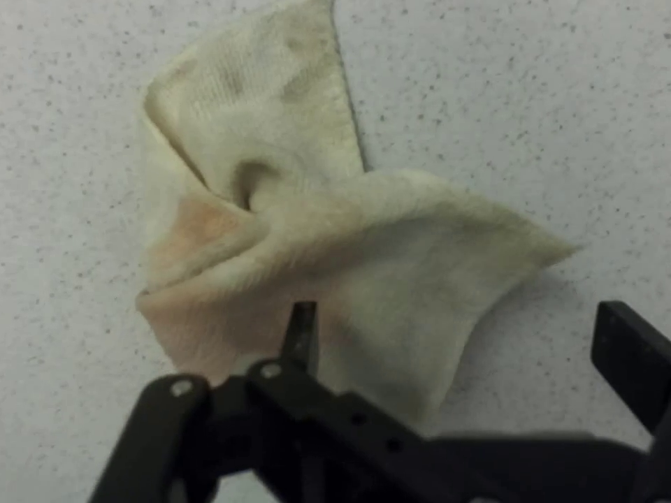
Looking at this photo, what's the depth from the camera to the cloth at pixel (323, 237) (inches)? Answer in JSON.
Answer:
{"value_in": 6.8}
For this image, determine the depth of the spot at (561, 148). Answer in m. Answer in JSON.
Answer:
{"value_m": 0.191}
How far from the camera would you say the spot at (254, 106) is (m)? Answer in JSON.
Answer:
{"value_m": 0.190}
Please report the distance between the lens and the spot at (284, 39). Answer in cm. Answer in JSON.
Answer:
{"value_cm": 18.6}
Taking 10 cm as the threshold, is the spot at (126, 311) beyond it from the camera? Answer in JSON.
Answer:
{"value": true}
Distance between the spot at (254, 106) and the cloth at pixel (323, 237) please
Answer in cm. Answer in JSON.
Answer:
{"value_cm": 5.7}
